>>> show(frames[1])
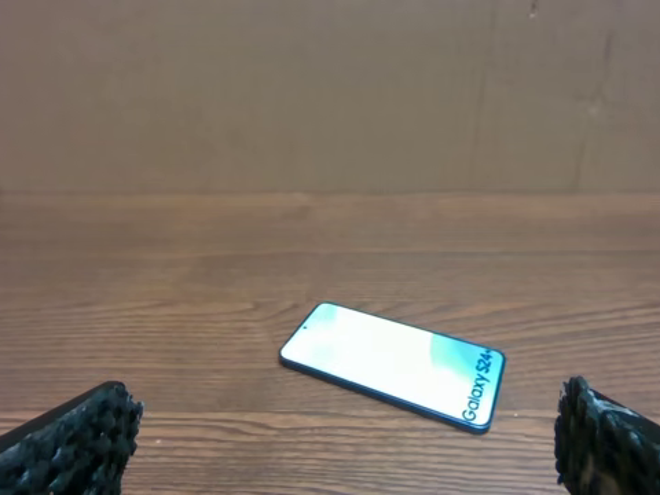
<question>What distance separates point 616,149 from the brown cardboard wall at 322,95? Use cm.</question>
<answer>39.7</answer>
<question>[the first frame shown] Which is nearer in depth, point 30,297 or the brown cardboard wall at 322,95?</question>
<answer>point 30,297</answer>
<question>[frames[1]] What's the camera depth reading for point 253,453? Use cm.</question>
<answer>27.7</answer>
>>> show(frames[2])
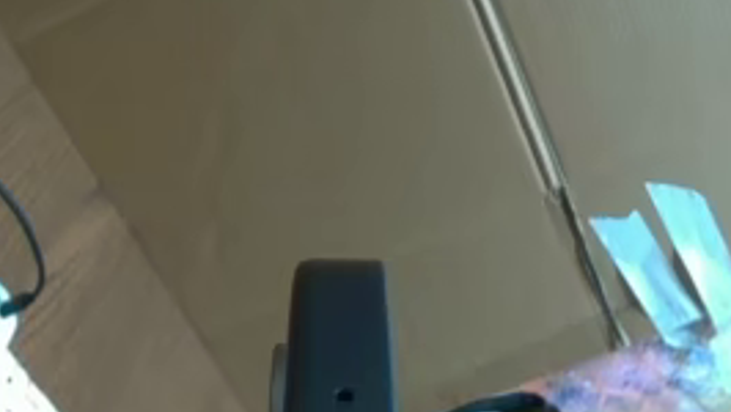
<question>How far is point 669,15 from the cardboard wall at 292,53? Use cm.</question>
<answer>37.2</answer>
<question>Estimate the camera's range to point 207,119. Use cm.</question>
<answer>92.0</answer>
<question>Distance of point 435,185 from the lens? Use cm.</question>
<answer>95.9</answer>
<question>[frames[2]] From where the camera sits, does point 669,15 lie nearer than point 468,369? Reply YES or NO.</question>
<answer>YES.</answer>
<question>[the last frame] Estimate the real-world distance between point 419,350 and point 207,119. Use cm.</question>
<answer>36.5</answer>
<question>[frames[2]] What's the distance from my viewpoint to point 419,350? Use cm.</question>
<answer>104.7</answer>
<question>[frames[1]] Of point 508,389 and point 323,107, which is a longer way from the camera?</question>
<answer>point 323,107</answer>
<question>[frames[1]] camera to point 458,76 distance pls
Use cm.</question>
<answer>54.5</answer>
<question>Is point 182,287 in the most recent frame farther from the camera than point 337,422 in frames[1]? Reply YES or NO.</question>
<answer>YES.</answer>
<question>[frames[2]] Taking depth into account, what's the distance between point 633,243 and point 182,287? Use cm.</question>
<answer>50.6</answer>
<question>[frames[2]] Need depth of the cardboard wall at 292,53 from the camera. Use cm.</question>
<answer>89.6</answer>
